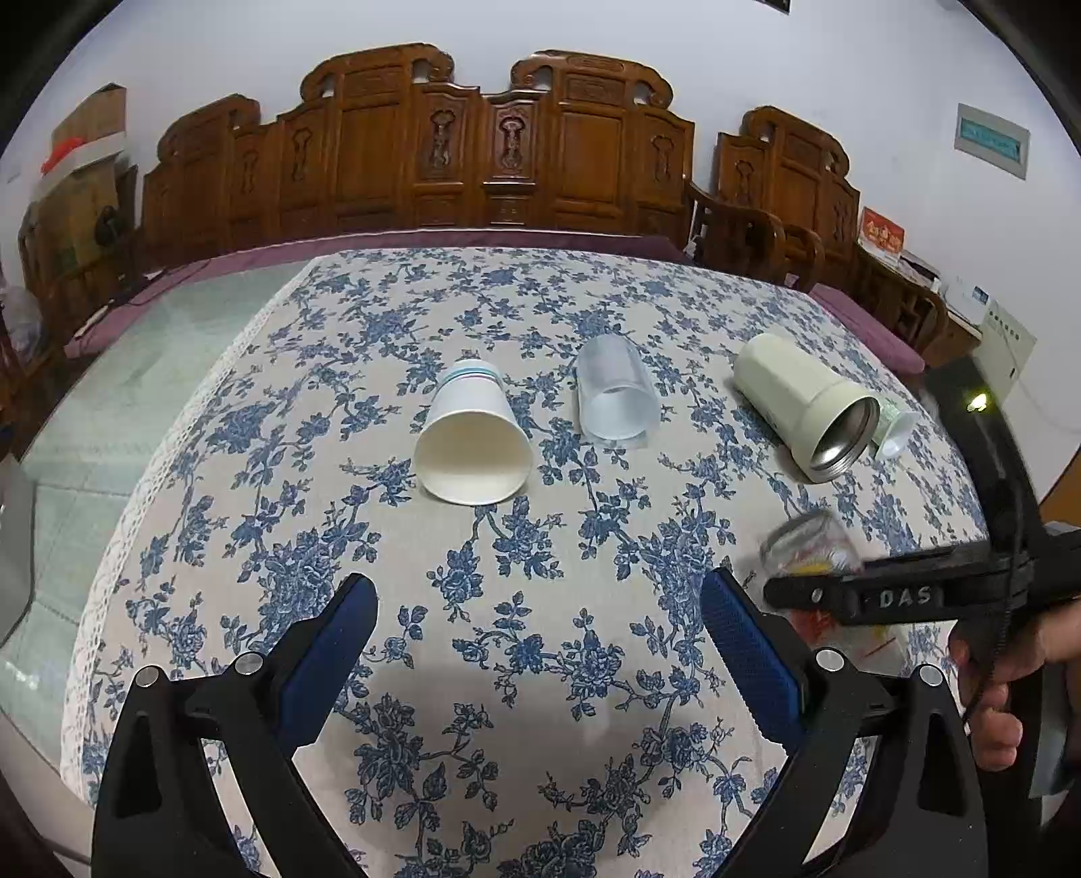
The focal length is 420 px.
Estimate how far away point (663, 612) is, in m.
0.22
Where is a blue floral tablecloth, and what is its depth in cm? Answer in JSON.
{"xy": [541, 676], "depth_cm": 18.7}
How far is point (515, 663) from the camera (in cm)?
19.1
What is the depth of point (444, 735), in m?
0.16
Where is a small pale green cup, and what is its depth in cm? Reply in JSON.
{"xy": [896, 426], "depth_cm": 31.9}
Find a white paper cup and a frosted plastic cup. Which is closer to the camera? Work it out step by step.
White paper cup: at (473, 440), depth ≈ 23.5 cm
Frosted plastic cup: at (617, 402), depth ≈ 30.0 cm
Depths: 23.5 < 30.0
Closer to the camera: white paper cup
